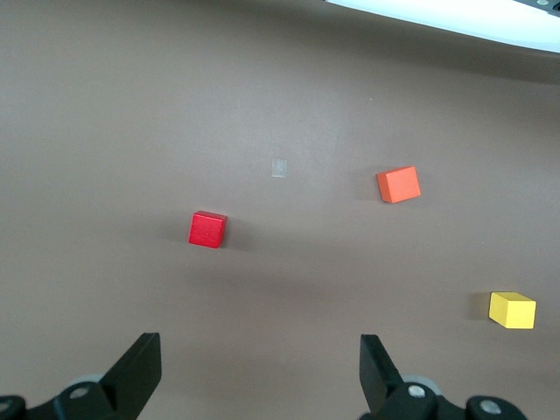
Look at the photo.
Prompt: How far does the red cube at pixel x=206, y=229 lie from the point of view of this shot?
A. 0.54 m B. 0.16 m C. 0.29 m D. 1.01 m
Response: A

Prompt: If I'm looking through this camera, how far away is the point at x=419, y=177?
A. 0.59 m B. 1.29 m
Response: A

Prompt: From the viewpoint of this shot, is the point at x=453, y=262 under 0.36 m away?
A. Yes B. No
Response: B

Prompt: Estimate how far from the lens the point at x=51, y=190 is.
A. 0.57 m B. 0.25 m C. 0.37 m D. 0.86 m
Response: A

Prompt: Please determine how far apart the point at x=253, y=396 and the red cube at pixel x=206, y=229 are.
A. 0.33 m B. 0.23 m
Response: A

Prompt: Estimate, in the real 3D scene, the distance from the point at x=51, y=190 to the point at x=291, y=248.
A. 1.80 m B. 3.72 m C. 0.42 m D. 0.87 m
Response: C

